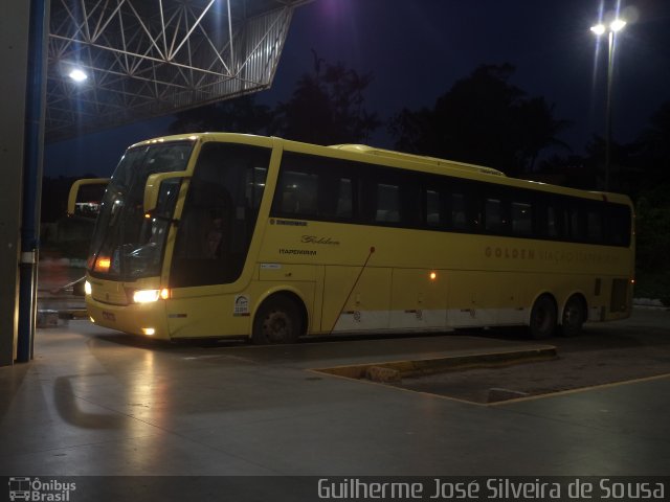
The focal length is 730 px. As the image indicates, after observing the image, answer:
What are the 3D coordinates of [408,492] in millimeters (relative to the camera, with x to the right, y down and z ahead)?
(530, 1732, 5219)

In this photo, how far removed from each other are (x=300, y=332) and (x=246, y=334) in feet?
4.33

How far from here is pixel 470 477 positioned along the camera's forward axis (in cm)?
554

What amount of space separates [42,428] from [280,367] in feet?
13.4

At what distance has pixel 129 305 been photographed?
1141 centimetres

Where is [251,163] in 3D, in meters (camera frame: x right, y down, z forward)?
(-1.41, -1.48, 12.28)

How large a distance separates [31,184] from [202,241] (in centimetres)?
282

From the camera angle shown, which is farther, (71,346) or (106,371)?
(71,346)

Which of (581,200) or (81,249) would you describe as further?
(81,249)

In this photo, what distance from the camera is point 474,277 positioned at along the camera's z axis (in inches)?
643

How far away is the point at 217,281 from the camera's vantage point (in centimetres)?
1177

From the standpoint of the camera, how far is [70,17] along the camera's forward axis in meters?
22.2

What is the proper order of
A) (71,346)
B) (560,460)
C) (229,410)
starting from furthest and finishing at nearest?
(71,346) → (229,410) → (560,460)

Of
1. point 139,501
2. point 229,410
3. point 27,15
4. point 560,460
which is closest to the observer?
point 139,501

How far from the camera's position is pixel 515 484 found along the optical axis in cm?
541

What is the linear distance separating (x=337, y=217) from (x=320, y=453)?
7885mm

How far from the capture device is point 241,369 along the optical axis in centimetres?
984

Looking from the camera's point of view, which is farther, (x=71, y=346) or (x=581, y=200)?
(x=581, y=200)

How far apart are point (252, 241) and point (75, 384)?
14.4 ft

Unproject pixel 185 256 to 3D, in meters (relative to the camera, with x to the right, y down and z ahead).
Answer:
(-2.34, 0.09, 11.41)

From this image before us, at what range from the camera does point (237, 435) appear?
255 inches

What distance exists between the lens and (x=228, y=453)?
5926 mm

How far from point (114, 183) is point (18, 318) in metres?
3.60
